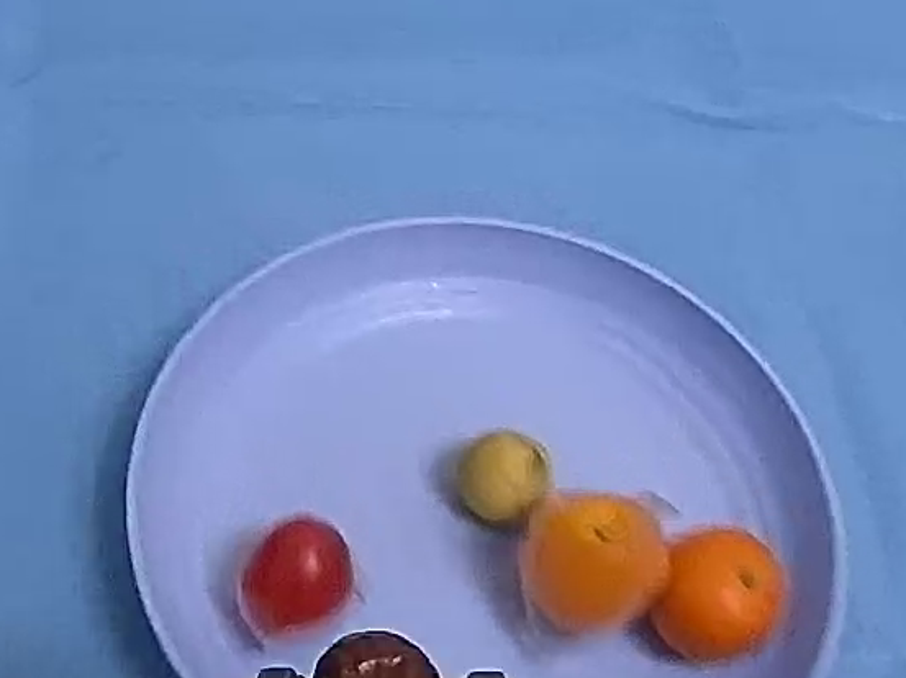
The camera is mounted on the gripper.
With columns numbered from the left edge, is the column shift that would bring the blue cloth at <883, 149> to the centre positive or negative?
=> negative
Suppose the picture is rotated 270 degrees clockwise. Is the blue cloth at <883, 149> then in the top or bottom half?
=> top
